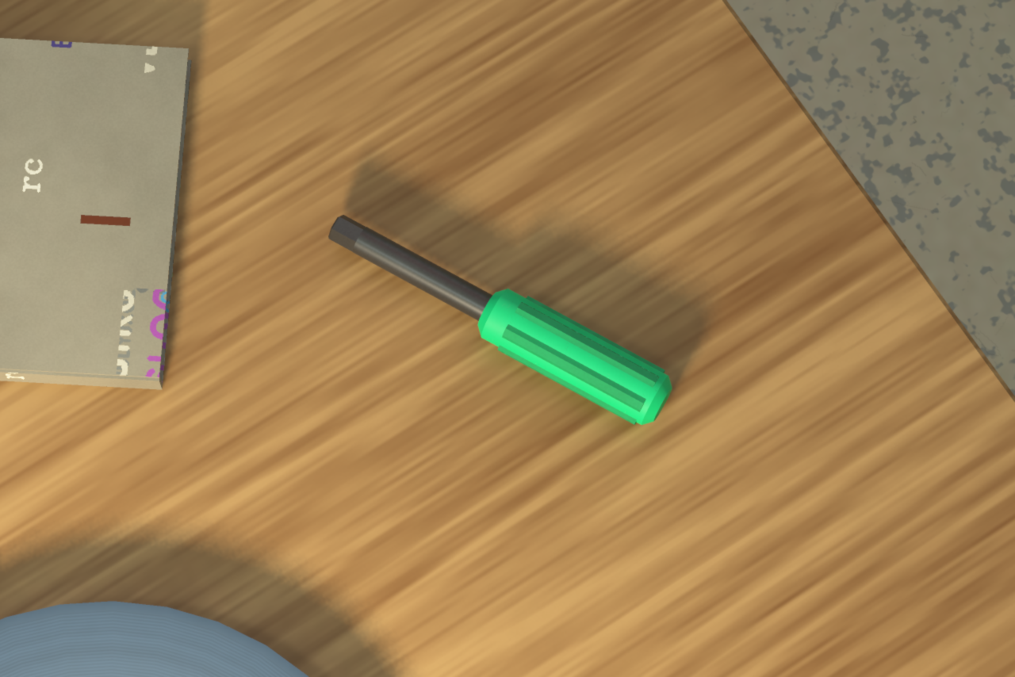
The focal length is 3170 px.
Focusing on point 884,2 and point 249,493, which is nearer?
point 249,493

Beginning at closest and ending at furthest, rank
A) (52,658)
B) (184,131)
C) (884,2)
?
(52,658) → (184,131) → (884,2)

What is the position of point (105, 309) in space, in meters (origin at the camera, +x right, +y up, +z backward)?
(-0.135, 0.010, -1.067)

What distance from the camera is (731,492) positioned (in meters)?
1.064

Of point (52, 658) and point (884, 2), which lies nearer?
point (52, 658)

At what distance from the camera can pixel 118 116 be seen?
3.566 ft

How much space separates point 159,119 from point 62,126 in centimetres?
3.3

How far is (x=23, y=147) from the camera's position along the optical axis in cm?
108.3

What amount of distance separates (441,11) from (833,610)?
0.251 meters

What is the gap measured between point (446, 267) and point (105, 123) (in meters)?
0.127

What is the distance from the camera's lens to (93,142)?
1084 mm

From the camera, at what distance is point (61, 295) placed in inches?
42.07

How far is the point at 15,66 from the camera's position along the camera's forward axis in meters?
1.092

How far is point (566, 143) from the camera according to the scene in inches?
43.25

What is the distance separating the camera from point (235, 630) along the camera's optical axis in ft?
3.377

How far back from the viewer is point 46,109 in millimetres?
1087

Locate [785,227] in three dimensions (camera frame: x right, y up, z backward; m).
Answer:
(0.096, 0.038, -1.091)

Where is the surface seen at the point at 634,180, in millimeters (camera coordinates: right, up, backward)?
(44, 55, -1095)

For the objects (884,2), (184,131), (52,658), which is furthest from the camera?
(884,2)

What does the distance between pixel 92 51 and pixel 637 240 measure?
0.199m

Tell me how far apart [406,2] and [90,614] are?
0.804 ft

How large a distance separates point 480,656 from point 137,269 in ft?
0.574
